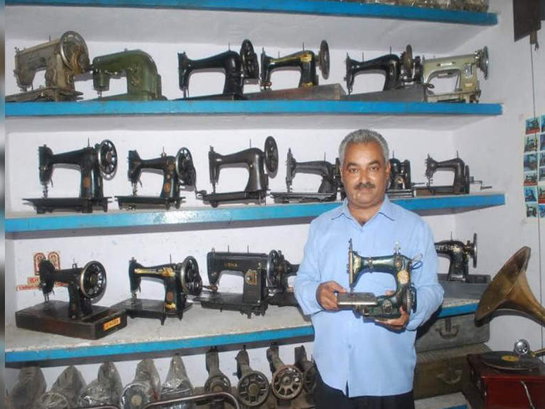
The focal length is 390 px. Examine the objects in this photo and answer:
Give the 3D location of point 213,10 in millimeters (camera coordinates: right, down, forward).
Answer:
(-307, -1019, 2067)

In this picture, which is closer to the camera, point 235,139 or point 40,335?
point 40,335

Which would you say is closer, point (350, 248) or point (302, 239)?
point (350, 248)

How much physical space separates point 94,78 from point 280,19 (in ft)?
3.69

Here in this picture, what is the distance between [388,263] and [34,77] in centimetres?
224

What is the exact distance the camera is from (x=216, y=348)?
102 inches

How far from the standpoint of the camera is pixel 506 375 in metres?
1.97

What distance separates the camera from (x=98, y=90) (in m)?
2.32

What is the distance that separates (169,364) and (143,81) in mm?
1801

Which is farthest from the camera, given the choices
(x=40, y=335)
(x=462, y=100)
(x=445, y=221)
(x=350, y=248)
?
(x=445, y=221)

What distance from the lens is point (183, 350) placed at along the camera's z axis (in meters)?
2.59

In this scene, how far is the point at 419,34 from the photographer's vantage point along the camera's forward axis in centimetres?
255

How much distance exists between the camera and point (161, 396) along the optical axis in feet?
7.44

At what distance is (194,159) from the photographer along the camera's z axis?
2.56 metres

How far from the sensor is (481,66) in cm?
248

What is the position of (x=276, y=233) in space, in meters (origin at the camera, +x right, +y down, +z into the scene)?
(0.03, 0.20, 2.73)

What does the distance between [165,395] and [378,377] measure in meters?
1.26

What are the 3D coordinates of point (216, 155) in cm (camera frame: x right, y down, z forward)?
(-34, -29, 234)

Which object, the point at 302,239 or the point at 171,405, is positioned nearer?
the point at 171,405

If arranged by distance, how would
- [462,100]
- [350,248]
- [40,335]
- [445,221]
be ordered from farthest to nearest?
[445,221]
[462,100]
[40,335]
[350,248]

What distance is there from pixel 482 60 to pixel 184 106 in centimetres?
187

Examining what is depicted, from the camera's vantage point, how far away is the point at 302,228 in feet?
9.09

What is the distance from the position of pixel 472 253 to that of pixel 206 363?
1886 mm
